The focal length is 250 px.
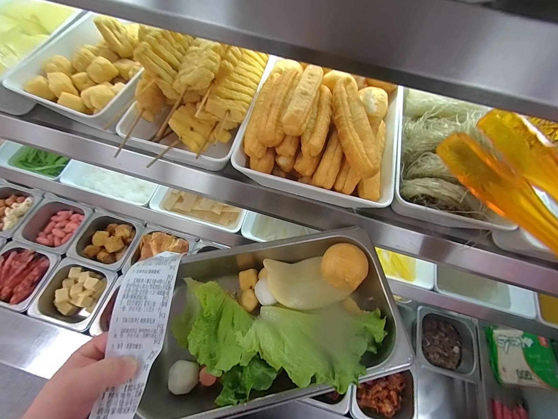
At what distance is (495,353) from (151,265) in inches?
36.56

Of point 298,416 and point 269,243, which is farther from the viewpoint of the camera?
point 298,416

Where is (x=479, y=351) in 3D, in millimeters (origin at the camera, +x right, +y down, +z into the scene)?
(574, 407, 710)

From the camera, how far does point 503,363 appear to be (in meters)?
0.68

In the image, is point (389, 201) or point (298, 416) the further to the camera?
point (298, 416)

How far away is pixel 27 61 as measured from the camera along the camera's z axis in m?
0.34

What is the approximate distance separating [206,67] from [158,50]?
0.07 meters

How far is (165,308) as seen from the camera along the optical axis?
11.07 inches

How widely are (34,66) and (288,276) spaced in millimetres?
461

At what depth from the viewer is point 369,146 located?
270 mm

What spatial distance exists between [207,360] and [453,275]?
0.60 m

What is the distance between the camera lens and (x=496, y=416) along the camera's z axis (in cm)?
63.5

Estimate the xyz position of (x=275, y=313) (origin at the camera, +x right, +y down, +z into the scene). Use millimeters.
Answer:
(-5, 128, 304)

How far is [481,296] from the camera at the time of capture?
22.03 inches

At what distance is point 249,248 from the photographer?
32.5 centimetres

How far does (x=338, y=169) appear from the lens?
11.39 inches

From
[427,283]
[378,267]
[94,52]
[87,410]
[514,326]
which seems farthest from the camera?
[514,326]

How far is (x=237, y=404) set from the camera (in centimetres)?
25.3

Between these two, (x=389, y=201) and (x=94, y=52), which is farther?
(x=94, y=52)

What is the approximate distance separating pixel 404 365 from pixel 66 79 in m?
0.57

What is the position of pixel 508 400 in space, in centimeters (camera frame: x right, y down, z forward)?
(60.3, 50.0, 65.0)

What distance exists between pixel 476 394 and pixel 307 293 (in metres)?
0.74

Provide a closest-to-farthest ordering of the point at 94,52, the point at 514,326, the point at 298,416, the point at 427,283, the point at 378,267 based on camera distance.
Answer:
the point at 378,267 < the point at 94,52 < the point at 427,283 < the point at 298,416 < the point at 514,326
